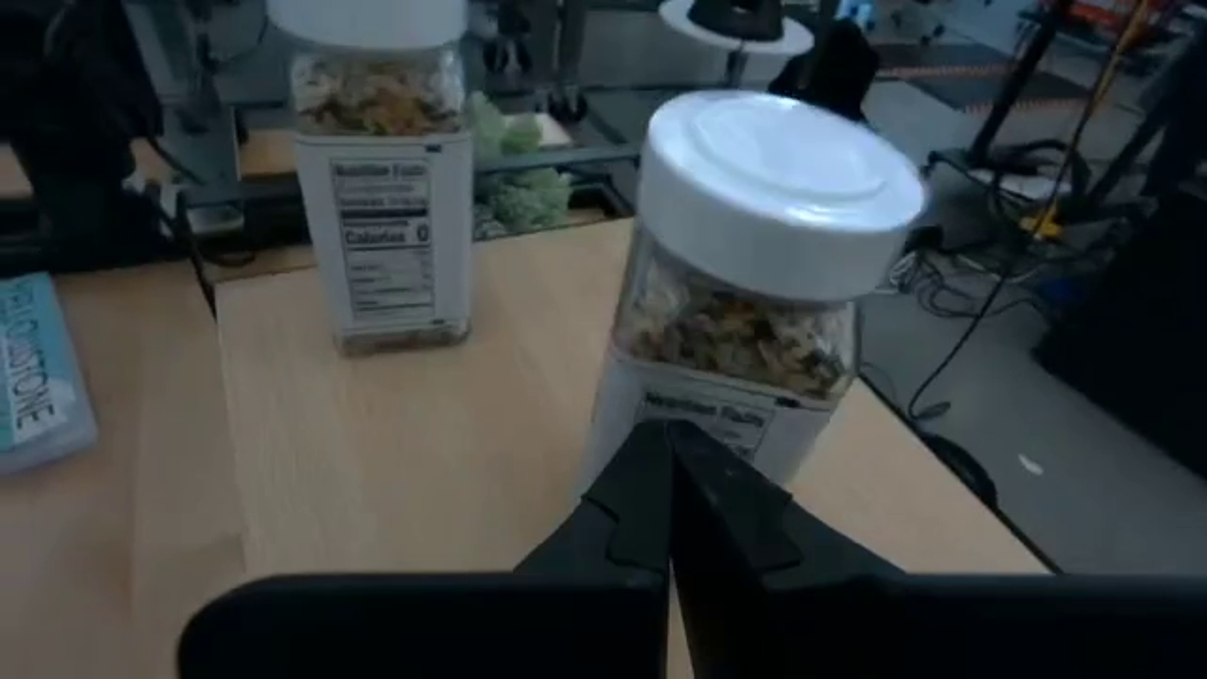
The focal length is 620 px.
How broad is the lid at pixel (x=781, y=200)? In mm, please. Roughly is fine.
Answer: 41 mm
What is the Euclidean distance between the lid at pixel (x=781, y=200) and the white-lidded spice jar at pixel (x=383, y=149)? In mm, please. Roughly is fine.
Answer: 102 mm
